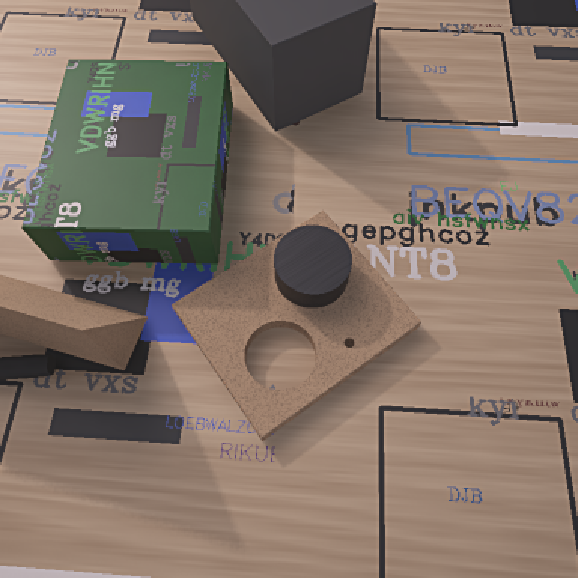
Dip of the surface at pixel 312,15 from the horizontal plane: 0 degrees
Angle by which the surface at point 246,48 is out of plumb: 0 degrees
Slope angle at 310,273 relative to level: 0 degrees
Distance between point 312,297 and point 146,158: 12.9 cm
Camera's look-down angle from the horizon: 65 degrees
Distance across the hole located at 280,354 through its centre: 4.0 cm
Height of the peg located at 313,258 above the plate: 2.0 cm
